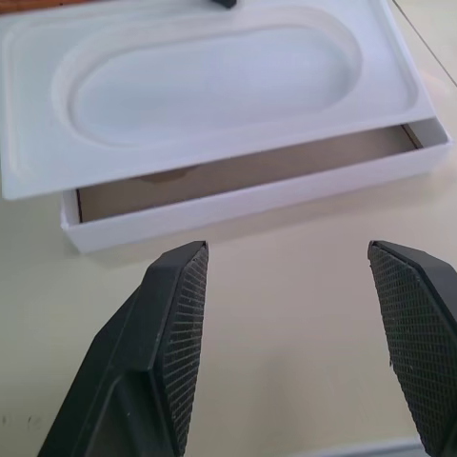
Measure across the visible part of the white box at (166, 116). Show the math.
True size ≈ 18.7 cm
Opposite edges: (1, 139), (421, 81)
Size in pixels = sqrt((421 - 1)^2 + (139 - 81)^2) = 424 px
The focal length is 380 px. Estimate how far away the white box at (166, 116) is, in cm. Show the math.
Distance from the camera = focal length * true size / size in pixels = 380 * 18.7 / 424 = 16.8 cm
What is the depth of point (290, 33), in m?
0.186
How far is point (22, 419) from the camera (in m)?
0.124
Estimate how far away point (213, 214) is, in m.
0.166
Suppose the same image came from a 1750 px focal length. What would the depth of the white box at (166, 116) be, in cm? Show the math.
Distance from the camera = focal length * true size / size in pixels = 1750 * 18.7 / 424 = 77.2 cm
